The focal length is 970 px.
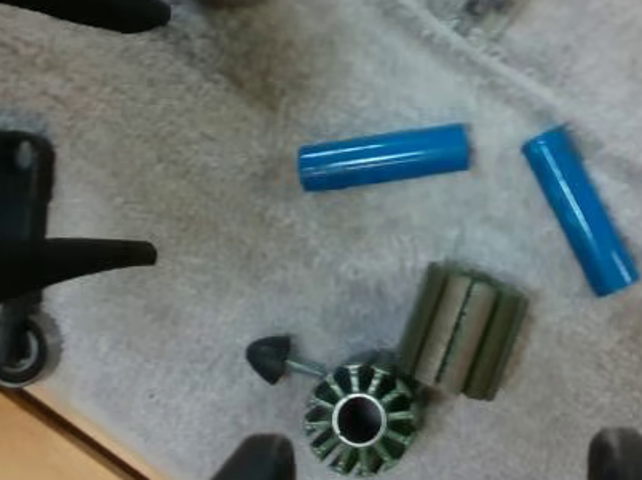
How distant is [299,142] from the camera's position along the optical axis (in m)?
0.387

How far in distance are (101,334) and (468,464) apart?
15.6 centimetres

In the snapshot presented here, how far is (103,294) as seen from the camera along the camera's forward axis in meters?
0.404

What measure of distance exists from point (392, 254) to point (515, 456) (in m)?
0.091

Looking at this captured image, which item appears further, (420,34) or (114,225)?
(114,225)

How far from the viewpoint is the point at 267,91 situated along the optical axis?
38.9 cm

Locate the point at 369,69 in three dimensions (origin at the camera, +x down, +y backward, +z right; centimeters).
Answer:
(-6.7, -38.1, 1.9)

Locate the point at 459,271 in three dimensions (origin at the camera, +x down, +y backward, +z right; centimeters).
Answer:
(1.2, -36.1, 5.2)

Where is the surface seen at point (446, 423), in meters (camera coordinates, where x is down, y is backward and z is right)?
(0.071, -0.376, 0.049)

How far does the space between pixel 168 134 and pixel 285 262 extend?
70 mm

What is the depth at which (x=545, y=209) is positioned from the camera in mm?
367

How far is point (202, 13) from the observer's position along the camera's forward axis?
394mm

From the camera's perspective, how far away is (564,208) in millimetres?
354

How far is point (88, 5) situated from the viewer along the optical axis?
264mm

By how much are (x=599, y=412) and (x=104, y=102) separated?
23.1cm

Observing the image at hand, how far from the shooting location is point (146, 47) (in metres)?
0.399

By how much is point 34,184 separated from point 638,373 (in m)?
0.247

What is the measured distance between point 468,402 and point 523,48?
0.138 meters

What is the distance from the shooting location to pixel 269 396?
1.278ft
